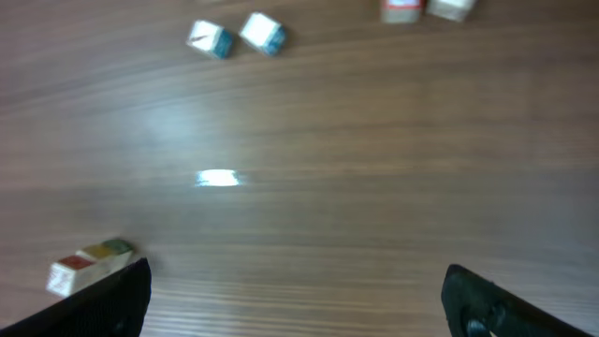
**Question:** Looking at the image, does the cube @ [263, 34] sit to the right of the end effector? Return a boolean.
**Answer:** false

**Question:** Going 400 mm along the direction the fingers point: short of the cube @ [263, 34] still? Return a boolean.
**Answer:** false

